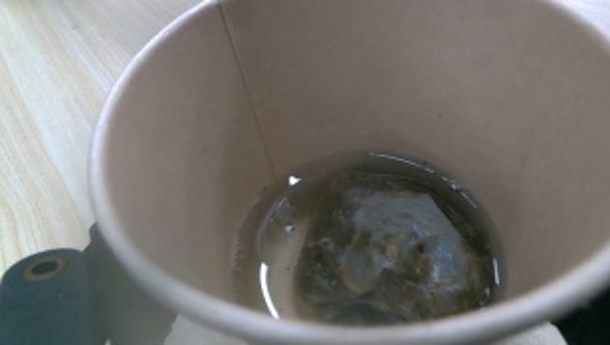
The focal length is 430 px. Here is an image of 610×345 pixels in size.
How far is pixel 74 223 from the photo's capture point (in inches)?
6.08

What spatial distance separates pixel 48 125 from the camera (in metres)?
0.192

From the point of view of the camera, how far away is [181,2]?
25.0 centimetres

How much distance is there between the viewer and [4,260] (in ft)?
0.485

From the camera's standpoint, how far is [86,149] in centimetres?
17.8

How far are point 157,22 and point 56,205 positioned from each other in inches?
4.88

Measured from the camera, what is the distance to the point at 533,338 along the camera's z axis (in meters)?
0.099

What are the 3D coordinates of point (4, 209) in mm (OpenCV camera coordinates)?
(-113, 14, 163)

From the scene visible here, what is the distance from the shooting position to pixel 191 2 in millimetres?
248

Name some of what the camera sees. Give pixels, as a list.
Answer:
- wet tea bag (383, 252)
- paper cup (379, 155)

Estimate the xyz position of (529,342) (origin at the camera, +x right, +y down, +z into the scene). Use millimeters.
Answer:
(51, 38, 98)

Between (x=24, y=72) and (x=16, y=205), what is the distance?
97 millimetres

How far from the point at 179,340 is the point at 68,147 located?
0.104 m

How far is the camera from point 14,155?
7.16 inches
